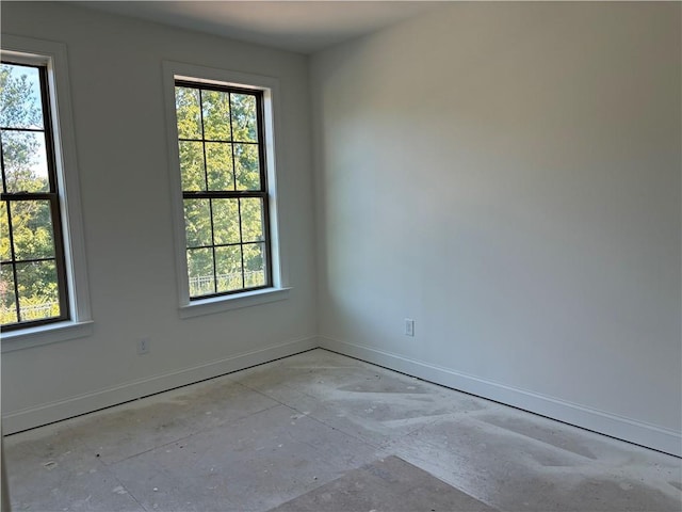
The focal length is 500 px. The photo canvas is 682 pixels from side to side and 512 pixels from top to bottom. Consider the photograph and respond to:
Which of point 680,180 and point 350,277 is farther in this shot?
point 350,277

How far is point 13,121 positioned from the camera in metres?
3.00

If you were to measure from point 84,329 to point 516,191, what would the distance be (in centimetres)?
287

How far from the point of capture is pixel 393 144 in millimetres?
3729

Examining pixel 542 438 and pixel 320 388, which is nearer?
pixel 542 438

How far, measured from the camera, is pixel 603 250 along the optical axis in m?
2.73

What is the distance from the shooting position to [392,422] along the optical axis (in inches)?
119

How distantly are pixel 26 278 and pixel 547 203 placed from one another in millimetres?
3167

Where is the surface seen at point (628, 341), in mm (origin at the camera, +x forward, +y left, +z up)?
(2686, -1536, -459)

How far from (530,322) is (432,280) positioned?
0.76 m

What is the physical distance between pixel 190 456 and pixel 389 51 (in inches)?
117

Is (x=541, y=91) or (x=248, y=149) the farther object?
(x=248, y=149)

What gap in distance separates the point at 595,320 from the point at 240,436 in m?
2.11

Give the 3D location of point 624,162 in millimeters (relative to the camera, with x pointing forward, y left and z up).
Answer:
(2609, -1475, 484)

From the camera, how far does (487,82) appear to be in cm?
314

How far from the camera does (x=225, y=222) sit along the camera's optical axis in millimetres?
3984

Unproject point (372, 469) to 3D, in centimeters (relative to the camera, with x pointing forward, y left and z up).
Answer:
(251, -16, -107)

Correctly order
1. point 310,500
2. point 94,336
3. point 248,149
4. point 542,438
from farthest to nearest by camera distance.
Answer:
point 248,149 → point 94,336 → point 542,438 → point 310,500

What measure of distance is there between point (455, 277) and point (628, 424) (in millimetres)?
1304

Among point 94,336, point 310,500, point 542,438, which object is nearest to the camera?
point 310,500

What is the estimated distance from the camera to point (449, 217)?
343cm

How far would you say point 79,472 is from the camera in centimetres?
255

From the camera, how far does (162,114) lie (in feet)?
11.5
